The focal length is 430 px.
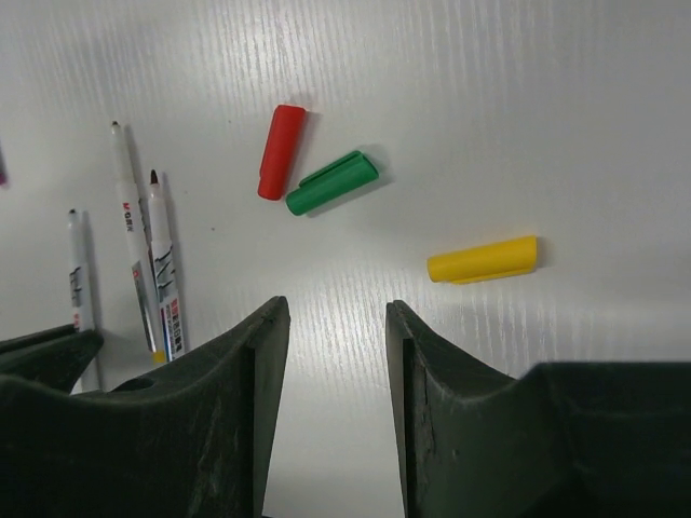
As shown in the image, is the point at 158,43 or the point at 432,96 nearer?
the point at 432,96

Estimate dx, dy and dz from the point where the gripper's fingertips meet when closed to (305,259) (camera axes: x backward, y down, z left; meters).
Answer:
(-0.049, -0.015, 0.020)

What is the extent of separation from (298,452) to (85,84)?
0.223 meters

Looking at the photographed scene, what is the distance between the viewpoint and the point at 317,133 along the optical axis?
181 mm

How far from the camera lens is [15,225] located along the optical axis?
0.259 metres

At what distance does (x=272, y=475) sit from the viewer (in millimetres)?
240

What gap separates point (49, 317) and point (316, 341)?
7.43 inches

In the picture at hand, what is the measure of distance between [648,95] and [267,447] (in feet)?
0.533

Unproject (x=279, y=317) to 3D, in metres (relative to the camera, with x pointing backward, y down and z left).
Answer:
(-0.128, 0.019, 0.022)

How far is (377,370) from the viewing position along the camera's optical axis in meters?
0.200

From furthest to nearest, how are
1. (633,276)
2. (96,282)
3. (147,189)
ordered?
(96,282)
(147,189)
(633,276)

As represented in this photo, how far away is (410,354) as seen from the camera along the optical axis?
0.304 feet

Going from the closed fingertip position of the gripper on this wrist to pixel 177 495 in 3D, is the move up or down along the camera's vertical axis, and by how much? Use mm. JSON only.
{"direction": "down", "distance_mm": 19}

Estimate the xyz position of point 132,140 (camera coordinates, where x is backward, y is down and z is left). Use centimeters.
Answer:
(-21.4, -5.9, 11.3)

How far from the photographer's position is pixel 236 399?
0.083m

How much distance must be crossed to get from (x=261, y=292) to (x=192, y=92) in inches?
3.94

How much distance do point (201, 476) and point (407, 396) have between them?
0.124ft

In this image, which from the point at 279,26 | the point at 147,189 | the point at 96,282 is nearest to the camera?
the point at 279,26

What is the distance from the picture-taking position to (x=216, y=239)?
21.2 centimetres

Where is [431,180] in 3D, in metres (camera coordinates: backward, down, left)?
(-0.171, -0.030, -0.031)

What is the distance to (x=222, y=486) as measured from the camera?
0.075 m

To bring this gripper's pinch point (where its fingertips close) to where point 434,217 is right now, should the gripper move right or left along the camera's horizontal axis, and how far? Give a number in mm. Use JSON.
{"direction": "right", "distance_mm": 36}

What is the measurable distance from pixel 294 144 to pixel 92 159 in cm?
12.3

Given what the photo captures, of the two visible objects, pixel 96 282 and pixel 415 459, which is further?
pixel 96 282

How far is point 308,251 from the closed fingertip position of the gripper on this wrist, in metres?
0.054

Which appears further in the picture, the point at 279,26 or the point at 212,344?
the point at 279,26

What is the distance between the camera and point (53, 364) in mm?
231
